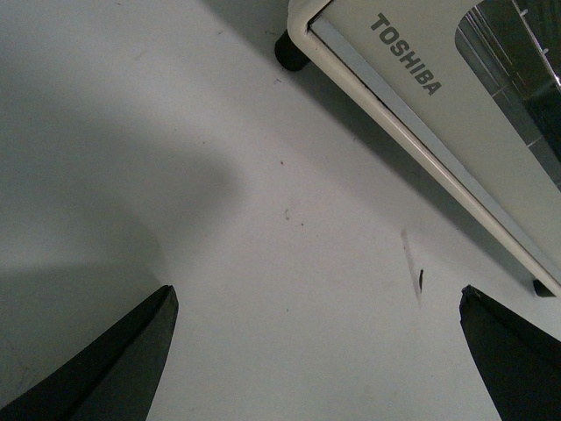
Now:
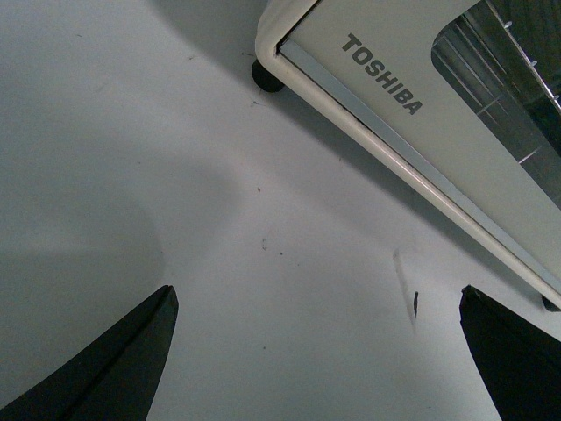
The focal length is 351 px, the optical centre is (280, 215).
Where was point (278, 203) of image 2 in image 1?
[298, 176]
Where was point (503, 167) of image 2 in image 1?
[512, 149]
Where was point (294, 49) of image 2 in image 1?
[325, 27]
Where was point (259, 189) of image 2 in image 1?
[282, 163]
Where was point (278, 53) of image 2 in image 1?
[308, 30]
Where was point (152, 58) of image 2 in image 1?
[184, 30]
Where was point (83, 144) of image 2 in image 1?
[124, 108]
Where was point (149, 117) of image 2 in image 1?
[182, 87]
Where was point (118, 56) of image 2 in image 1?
[154, 26]
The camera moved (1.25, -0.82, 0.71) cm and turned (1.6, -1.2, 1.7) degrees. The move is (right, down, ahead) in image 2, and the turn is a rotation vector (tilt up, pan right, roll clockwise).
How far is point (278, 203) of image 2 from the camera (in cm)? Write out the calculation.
Same point in image 1: (298, 176)
Lens distortion: small
Without the rotation = (298, 176) rotated by (-1.6, 1.2, -1.7) degrees = (304, 185)
Parallax in x = 304 - 278 = 26 px
Pixels from centre = 304 - 280 = 24 px
Depth = (focal length · move right - pixels from centre · move ahead) / parallax = (351 · 1.25 - 24 · 0.71) / 26 = (438.75 - 17.04) / 26 = 421.71 / 26 = 16.2 cm
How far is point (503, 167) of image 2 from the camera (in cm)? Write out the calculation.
Same point in image 1: (512, 149)
Lens distortion: small
Without the rotation = (512, 149) rotated by (-1.6, 1.2, -1.7) degrees = (520, 151)
Parallax in x = 520 - 503 = 17 px
Pixels from centre = 520 - 280 = 240 px
Depth = (focal length · move right - pixels from centre · move ahead) / parallax = (351 · 1.25 - 240 · 0.71) / 17 = (438.75 - 170.4) / 17 = 268.35 / 17 = 15.8 cm
